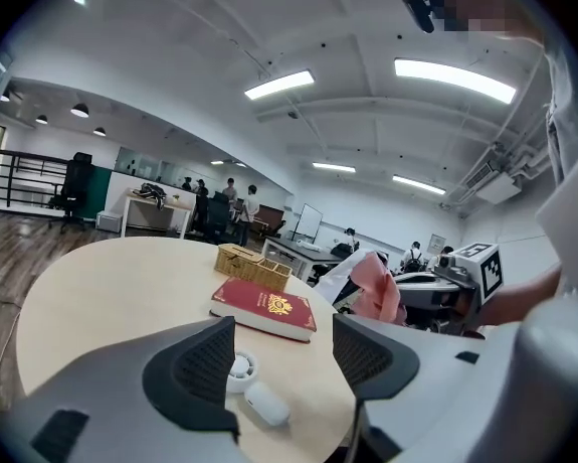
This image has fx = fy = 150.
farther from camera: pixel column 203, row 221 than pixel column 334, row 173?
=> No.
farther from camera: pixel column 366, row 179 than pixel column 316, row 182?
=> No.
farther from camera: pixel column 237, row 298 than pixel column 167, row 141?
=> No.
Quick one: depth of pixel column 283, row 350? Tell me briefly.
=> Estimated at 1.0 feet.
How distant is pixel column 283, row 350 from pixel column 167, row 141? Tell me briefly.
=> Around 24.5 feet.
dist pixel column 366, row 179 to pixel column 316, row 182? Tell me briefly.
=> Approximately 5.8 feet.
